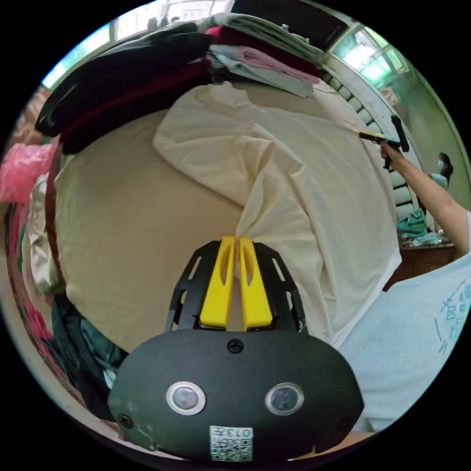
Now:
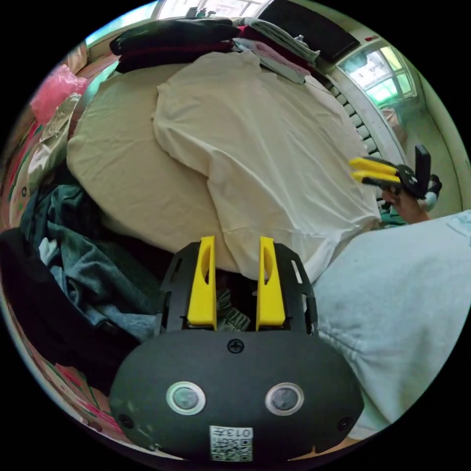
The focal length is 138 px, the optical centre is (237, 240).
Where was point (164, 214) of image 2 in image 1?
hidden
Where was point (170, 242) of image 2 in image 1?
hidden
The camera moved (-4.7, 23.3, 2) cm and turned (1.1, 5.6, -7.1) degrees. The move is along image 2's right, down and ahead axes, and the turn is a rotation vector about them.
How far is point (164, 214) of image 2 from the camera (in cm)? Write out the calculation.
In image 1: hidden, so can't triangulate
Depth ≈ 16.8 cm
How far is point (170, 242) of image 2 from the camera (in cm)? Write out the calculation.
In image 1: hidden, so can't triangulate
Depth ≈ 17.2 cm
